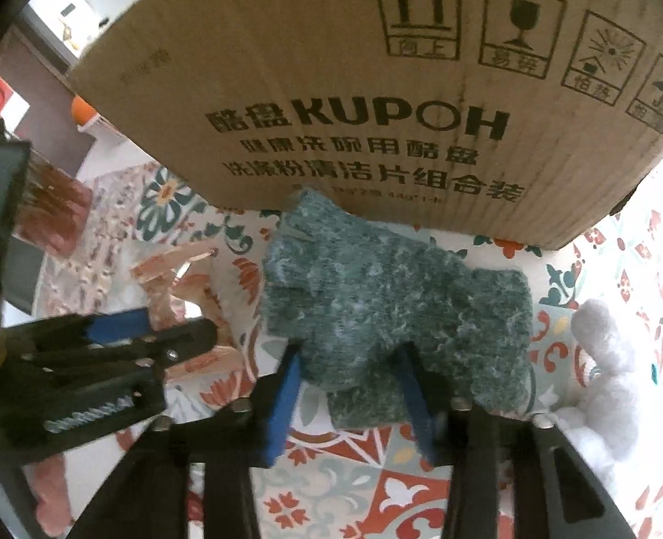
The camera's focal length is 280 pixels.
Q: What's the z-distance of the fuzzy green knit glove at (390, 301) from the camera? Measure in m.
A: 0.114m
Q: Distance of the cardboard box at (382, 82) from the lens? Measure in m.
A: 0.061m
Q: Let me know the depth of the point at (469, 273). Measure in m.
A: 0.113m
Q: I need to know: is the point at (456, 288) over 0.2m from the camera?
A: No
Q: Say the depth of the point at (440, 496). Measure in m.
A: 0.103m
